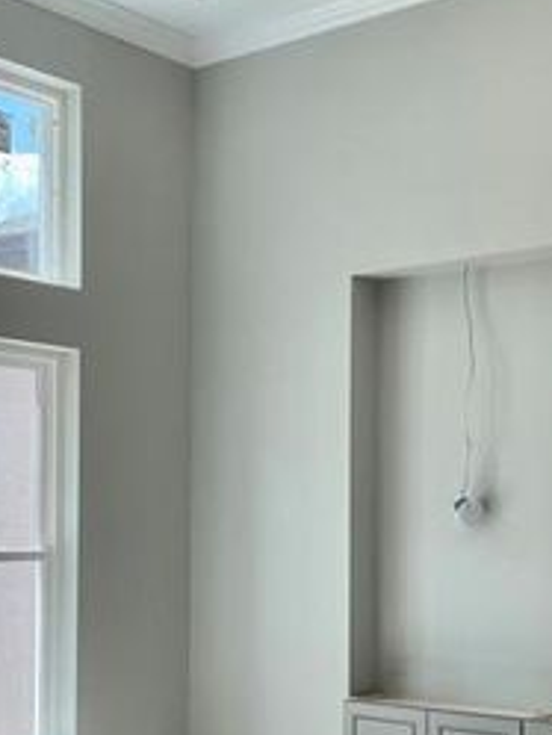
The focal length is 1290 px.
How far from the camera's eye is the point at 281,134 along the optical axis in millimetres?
5641

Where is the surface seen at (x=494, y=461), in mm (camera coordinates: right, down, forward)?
(851, 373, 5071)

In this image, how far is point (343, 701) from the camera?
5.13 metres

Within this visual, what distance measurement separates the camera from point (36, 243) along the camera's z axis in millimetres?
5274

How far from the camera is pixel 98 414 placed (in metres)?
5.32

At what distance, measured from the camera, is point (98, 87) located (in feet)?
18.0

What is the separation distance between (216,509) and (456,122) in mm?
1887

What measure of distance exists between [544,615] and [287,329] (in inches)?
63.0

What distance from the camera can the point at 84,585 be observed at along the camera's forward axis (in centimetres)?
517

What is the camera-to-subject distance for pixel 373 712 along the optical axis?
16.3ft

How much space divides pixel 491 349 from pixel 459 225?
50 cm

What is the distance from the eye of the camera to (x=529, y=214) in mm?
4881

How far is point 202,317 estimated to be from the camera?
5.79 m

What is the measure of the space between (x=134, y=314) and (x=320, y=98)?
118 cm

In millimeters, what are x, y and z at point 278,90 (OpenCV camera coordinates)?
(8, -1167, 5682)

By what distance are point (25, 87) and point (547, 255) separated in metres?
2.16

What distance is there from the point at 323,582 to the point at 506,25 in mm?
2263

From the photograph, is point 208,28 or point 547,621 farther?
point 208,28

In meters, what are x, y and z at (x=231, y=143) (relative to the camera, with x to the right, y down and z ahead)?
(-0.20, -0.97, 5.80)
